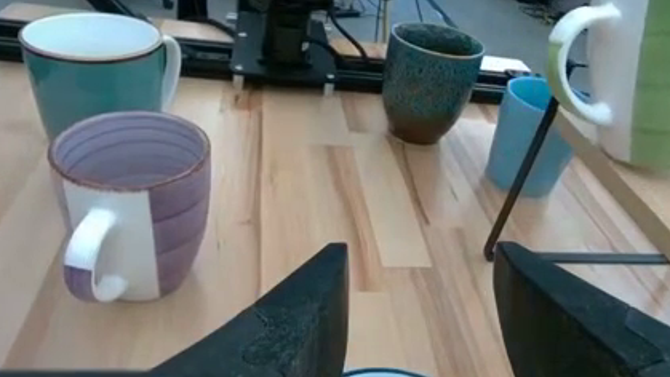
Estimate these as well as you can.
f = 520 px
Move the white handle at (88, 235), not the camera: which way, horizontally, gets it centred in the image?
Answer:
right
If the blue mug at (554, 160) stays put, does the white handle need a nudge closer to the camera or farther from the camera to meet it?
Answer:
farther
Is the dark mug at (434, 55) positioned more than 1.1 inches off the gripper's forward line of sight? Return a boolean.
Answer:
true
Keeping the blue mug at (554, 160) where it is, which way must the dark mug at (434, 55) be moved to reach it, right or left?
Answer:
right
